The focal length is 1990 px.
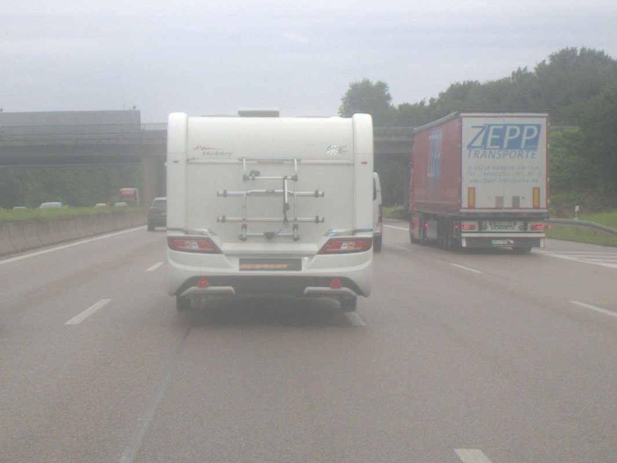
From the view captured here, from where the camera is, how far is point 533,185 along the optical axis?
5477 centimetres

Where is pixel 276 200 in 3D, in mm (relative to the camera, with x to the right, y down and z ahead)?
(-362, -346, 22171)

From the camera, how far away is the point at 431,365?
725 inches

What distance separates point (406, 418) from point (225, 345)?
8.15m

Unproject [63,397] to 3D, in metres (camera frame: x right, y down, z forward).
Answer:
(-1.88, 1.27, 15.15)

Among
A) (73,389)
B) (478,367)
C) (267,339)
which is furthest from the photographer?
(267,339)

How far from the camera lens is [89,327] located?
23469 millimetres

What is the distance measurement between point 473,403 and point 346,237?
720 cm

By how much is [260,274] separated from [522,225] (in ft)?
110

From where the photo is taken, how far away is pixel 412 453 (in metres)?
11.9

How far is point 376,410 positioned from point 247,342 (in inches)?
278

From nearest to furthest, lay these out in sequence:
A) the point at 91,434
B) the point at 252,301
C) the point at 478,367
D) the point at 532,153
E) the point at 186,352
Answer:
the point at 91,434 → the point at 478,367 → the point at 186,352 → the point at 252,301 → the point at 532,153

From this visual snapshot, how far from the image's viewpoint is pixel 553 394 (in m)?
15.7

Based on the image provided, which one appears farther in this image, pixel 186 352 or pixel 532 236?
pixel 532 236

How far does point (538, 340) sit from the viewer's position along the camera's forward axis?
21809 millimetres

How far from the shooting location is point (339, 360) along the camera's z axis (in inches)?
749

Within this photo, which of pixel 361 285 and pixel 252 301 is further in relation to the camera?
pixel 252 301

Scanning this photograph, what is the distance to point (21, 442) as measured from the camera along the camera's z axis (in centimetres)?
1244

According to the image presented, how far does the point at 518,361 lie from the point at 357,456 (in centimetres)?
739

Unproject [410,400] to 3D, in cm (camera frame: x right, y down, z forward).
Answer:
(77, 126, 1492)

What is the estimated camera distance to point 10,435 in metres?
12.6

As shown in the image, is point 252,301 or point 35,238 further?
point 35,238

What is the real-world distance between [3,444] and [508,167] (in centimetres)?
4320
